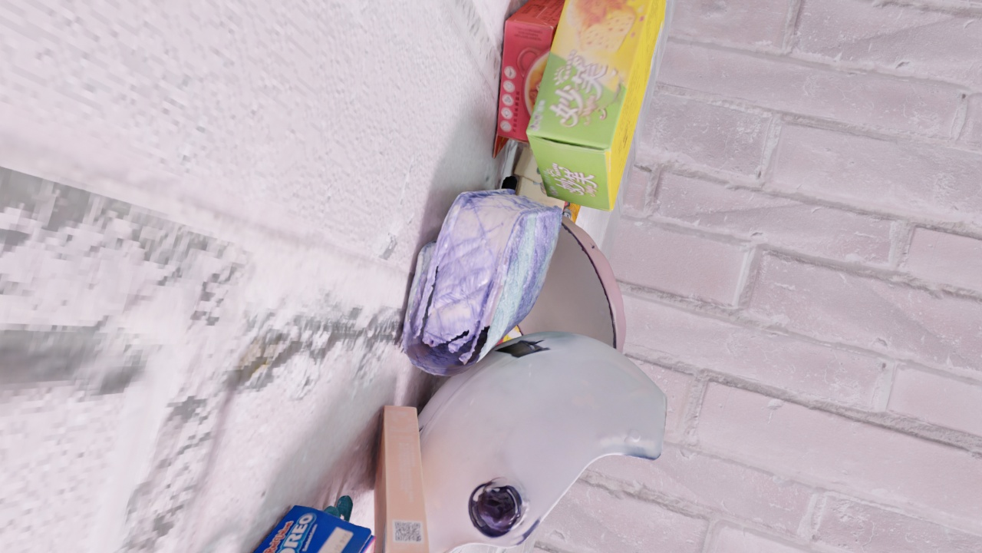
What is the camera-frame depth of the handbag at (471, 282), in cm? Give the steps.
Opposite edges: (508, 189), (439, 376)
Real span parallel to the image plane ~ 16.5 cm
Span in the image = sqrt((508 - 439)**2 + (376 - 189)**2) = 199 px
Focal length ~ 700 px
Depth = focal length * real span / span in the image = 700 * 16.5 / 199 = 58.0 cm
